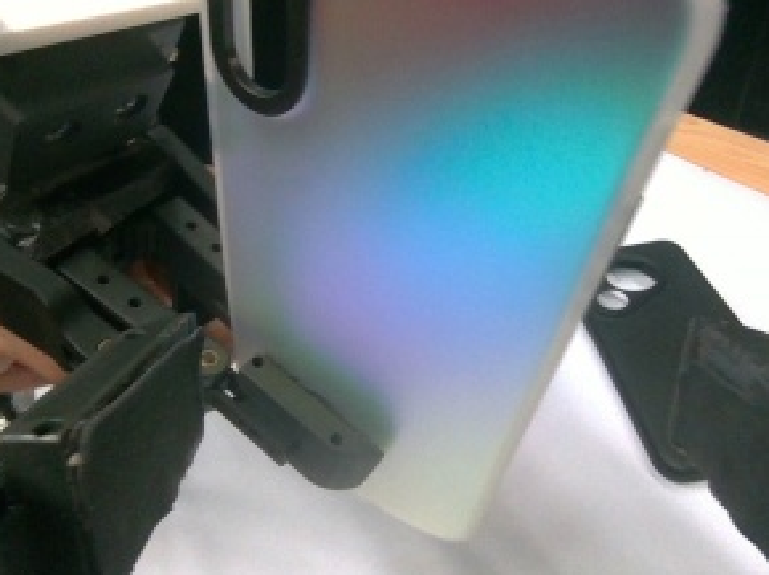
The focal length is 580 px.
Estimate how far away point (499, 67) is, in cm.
6.7
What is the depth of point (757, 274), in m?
0.348
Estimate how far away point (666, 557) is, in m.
0.239
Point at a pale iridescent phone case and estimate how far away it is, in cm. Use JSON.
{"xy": [428, 194], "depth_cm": 8.1}
